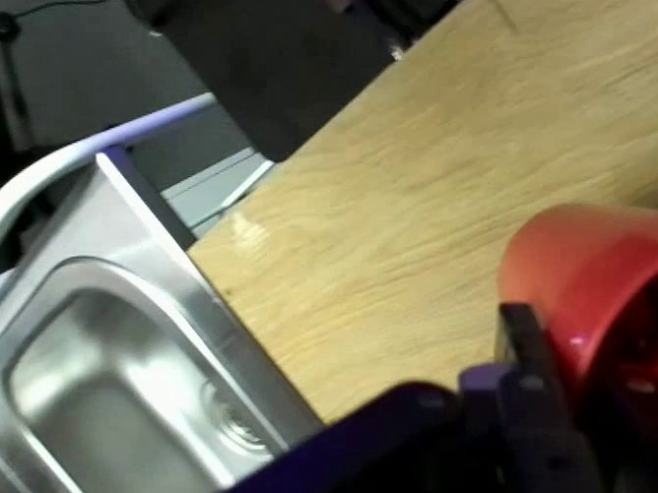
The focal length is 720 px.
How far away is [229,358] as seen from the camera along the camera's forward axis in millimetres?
551

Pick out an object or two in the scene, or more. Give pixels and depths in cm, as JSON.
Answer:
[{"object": "sink", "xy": [98, 412], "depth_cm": 69.9}]

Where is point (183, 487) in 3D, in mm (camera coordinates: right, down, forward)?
(-136, 228, 685)

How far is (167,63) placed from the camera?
1.591m

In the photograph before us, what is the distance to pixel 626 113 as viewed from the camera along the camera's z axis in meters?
0.320

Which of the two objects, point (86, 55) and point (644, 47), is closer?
point (644, 47)

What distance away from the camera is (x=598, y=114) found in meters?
0.326

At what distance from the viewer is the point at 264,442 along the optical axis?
0.564 meters

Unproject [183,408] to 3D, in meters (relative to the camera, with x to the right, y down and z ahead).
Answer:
(-0.124, 0.141, 0.631)

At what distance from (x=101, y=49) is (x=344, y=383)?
1.380 meters

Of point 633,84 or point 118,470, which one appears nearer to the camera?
point 633,84

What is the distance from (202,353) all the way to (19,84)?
1535 mm

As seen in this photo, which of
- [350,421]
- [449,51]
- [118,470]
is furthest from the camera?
[118,470]

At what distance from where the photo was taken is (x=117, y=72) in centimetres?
167.2

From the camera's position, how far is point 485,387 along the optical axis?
0.439ft

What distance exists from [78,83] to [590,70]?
1.614 m

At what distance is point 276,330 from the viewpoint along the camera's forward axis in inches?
20.04

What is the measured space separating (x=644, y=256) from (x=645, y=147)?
0.214 m
